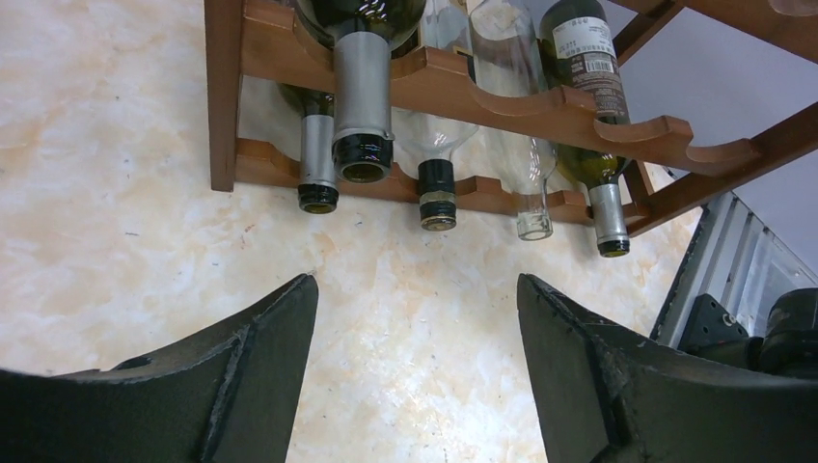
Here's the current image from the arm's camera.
<question>Determine whether the gripper fingers lie to the left or right of the wine rack at pixel (x=262, y=47) in image coordinates.</question>
<answer>right</answer>
<question>In camera depth, does carrying the wine rack at pixel (x=262, y=47) to the green wine bottle at pixel (x=313, y=103) take it farther from the lens or closer to the lens?</question>
<answer>farther</answer>
<question>In the camera image, which side of the green wine bottle at pixel (x=313, y=103) is the hand on: right or left?</question>
<answer>right</answer>
